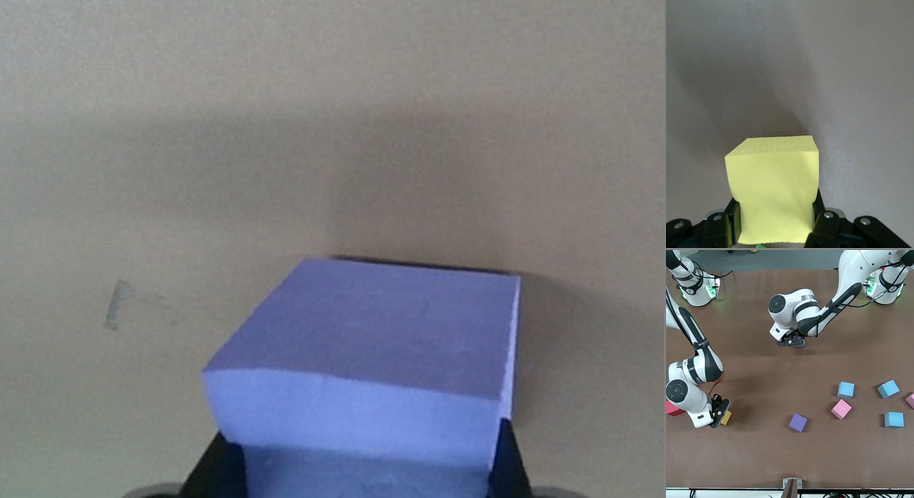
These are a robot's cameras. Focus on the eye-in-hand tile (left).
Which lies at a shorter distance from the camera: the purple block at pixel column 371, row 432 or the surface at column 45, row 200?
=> The purple block at pixel column 371, row 432.
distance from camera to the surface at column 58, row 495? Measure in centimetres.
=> About 27.2 centimetres.
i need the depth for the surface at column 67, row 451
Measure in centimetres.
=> About 26.2 centimetres.
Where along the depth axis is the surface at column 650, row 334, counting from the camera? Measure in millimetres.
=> About 171 millimetres.
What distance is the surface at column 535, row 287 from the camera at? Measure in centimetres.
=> About 17.7 centimetres.
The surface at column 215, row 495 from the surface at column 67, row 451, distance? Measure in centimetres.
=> About 15.4 centimetres.
